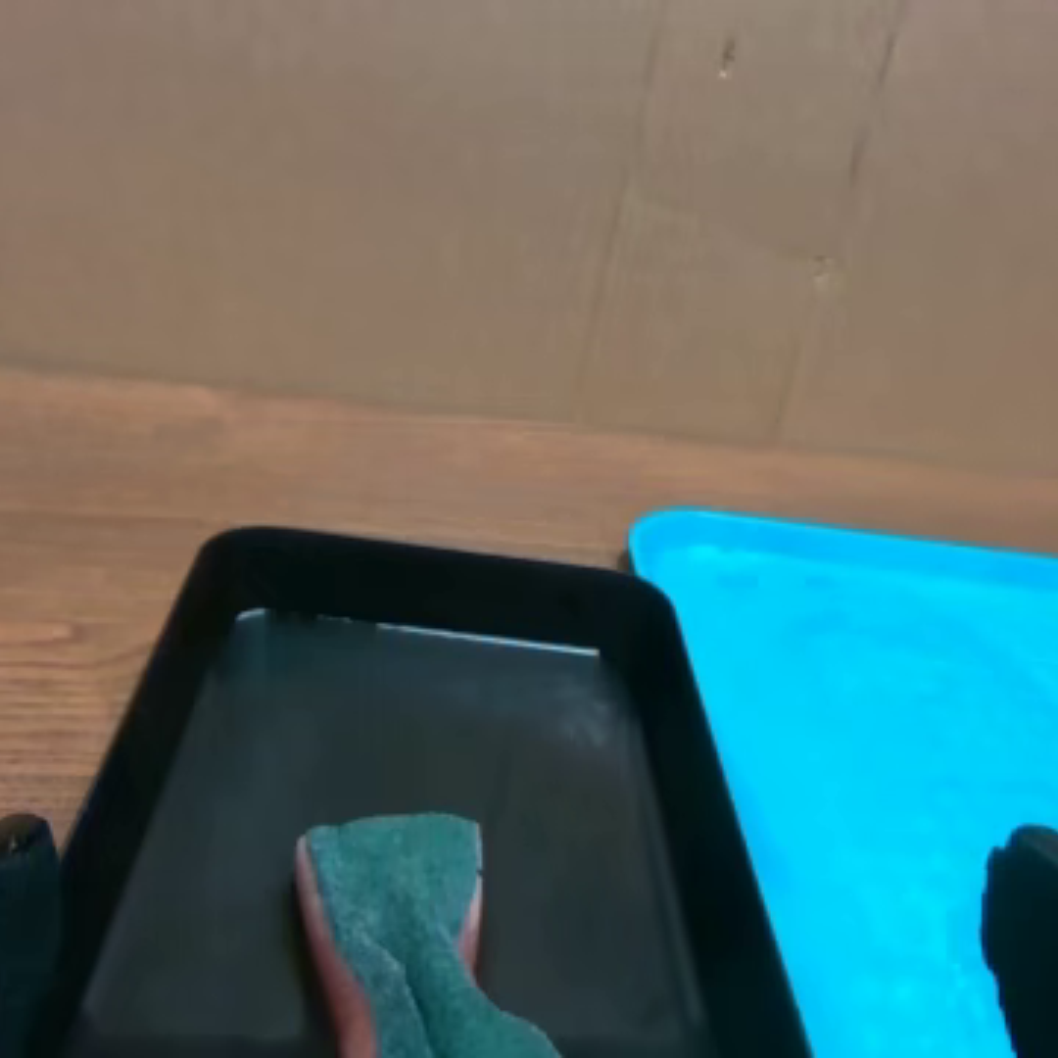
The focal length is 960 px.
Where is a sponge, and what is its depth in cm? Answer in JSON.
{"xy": [389, 871], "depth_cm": 27.0}
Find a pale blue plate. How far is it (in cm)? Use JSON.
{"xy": [965, 692], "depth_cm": 44.0}
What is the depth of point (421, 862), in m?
0.275
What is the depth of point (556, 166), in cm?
55.9
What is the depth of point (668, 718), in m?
0.365
